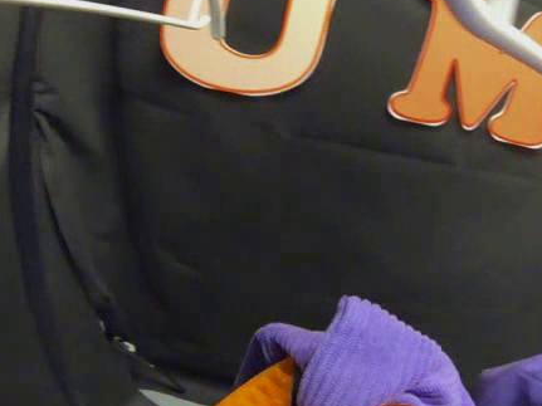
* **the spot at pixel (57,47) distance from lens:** 610 mm
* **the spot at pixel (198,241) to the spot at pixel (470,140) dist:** 594 mm
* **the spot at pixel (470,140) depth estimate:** 661 mm
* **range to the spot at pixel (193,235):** 838 mm
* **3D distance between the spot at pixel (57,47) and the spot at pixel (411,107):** 656 mm
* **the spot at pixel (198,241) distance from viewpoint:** 842 mm
